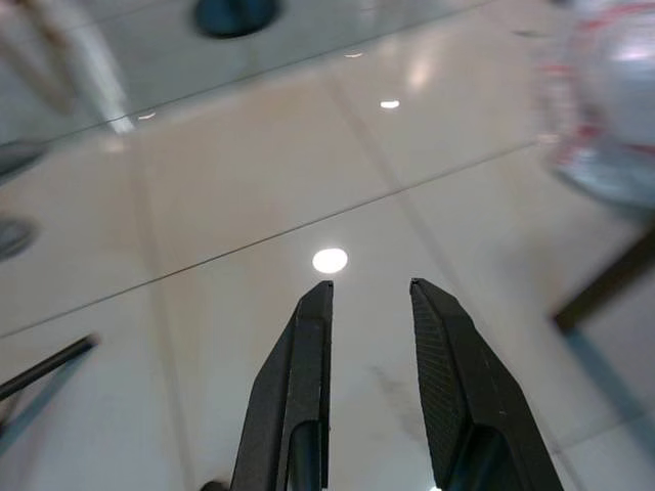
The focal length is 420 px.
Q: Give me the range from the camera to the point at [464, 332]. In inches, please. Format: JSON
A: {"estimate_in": 3.3}
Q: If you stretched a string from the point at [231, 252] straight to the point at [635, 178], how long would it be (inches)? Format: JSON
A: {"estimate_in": 33.6}
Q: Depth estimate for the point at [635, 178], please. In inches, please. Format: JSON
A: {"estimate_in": 33.8}
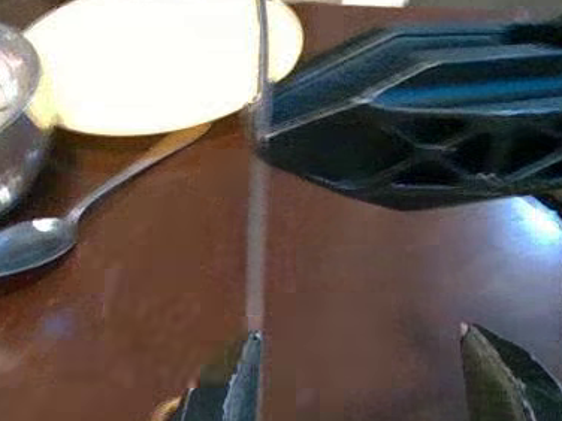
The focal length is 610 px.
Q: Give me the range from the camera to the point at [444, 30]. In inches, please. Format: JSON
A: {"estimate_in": 4.6}
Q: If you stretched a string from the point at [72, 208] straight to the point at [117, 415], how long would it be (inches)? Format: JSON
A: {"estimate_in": 5.5}
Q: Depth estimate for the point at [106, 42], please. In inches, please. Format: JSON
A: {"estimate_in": 19.1}
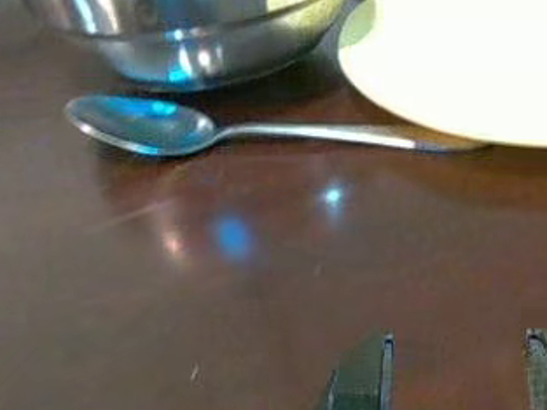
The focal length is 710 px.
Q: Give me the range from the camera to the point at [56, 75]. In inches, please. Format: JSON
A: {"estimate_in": 16.9}
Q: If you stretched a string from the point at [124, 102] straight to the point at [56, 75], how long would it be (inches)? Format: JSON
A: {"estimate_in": 3.5}
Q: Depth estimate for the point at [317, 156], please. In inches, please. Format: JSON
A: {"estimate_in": 12.6}
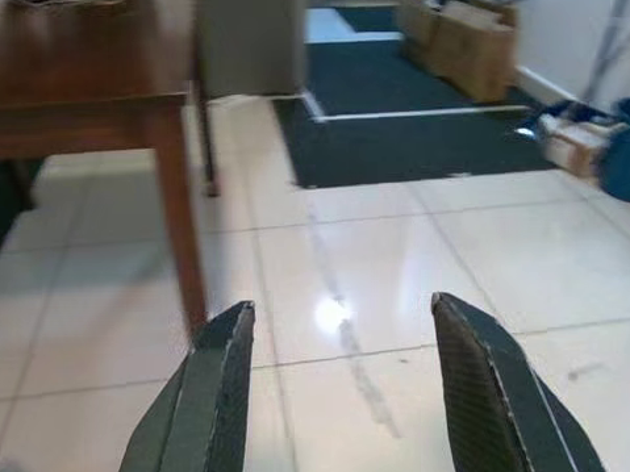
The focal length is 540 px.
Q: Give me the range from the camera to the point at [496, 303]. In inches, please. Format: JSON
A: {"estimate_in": 52.2}
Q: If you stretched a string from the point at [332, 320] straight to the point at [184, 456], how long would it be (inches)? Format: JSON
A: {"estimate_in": 47.6}
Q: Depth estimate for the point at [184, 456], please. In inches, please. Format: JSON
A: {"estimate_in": 2.7}
